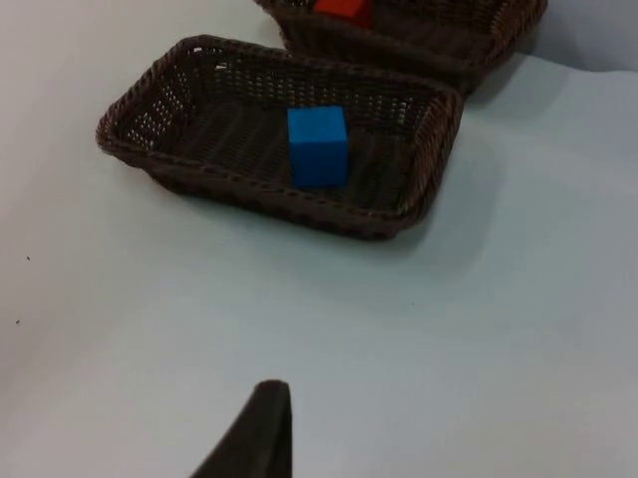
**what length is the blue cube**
7.0 centimeters

